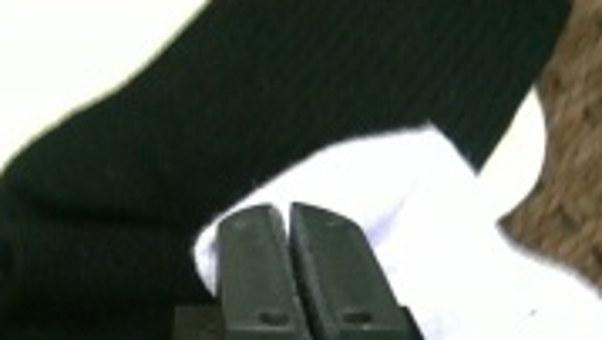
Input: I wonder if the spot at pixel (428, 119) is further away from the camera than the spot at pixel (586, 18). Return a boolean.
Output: false
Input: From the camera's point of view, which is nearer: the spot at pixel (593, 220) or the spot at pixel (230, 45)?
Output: spot at pixel (230, 45)
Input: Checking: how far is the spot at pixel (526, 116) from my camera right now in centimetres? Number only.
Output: 17.2
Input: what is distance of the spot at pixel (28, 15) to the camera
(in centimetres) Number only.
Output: 15.9
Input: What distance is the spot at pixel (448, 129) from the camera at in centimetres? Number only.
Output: 16.2
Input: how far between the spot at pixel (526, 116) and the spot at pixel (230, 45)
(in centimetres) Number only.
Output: 6.8
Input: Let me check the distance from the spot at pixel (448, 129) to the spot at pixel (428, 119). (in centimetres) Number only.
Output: 0.5
